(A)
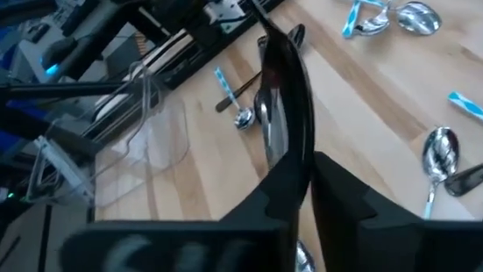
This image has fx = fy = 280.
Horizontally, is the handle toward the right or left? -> Right
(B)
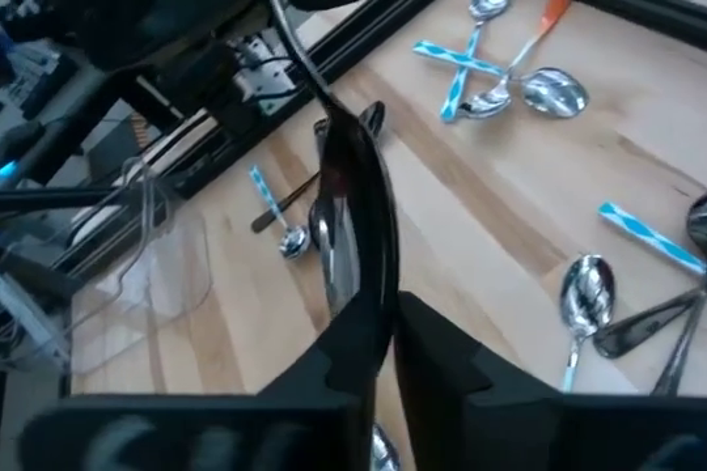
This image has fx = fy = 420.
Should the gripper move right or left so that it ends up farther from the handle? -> Left
